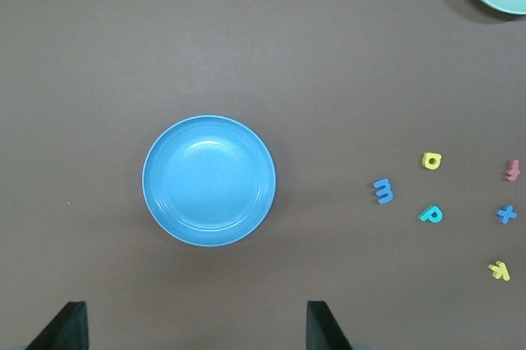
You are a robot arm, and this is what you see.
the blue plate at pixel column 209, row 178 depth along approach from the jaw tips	40.7cm
